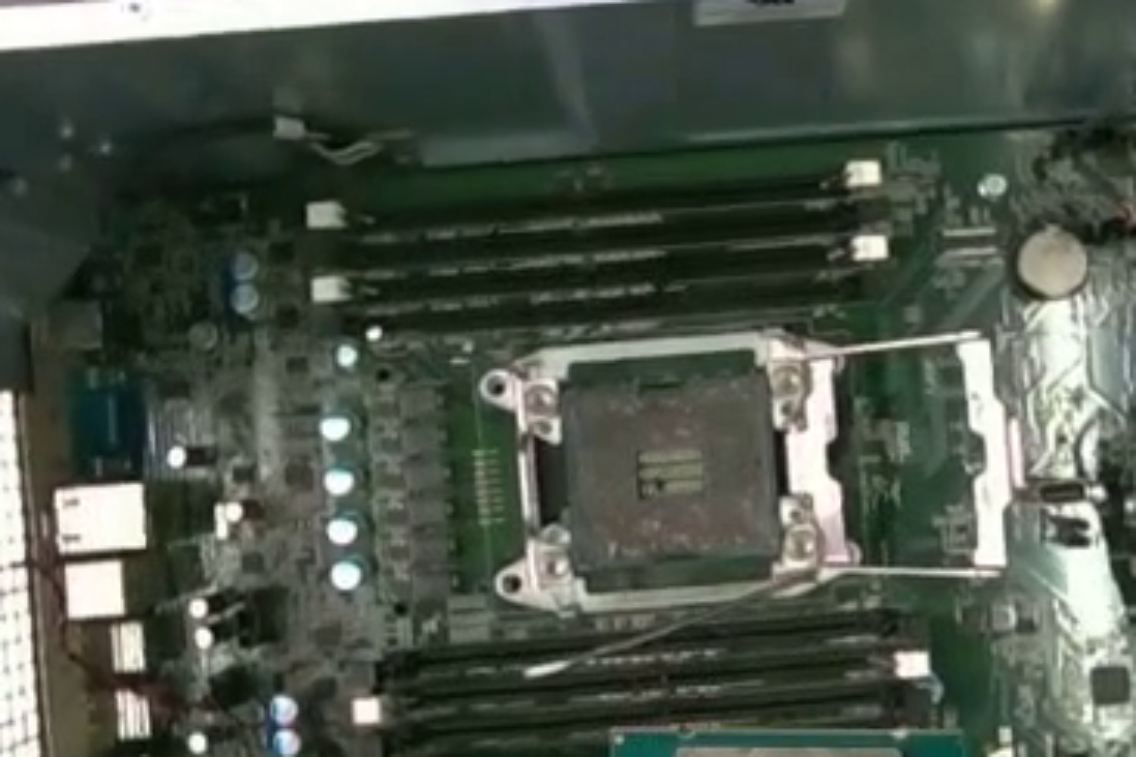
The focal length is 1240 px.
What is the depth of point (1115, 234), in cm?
35.4
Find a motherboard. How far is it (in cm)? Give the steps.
Position in the image: (529, 460)
Edge pixels: (154, 593), (1123, 531)
Apparent size = √((1123 - 154)² + (593 - 531)²) = 971 px
True size ≈ 27.5 cm
Distance from the camera = focal length · true size / apparent size = 1240 · 27.5 / 971 = 35.1 cm
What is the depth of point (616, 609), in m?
0.35
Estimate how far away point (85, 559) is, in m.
0.32
